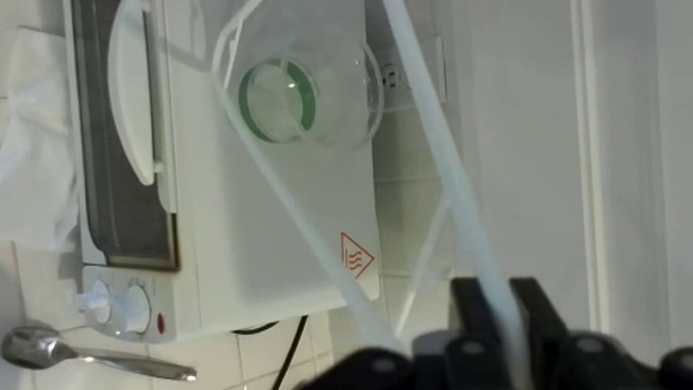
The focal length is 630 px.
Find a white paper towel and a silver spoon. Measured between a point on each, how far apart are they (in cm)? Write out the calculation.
White paper towel: at (30, 199), depth ≈ 57.5 cm
Silver spoon: at (34, 348), depth ≈ 56.9 cm
Difference across the image ≈ 13.5 cm
Depth difference = 57.5 - 56.9 = 0.6 cm
Distance = √(difference across the image² + depth difference²) = √(13.5² + 0.6²) = 13.5 cm
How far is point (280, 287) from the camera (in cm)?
54.5
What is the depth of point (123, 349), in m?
0.649
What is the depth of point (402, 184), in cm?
71.7
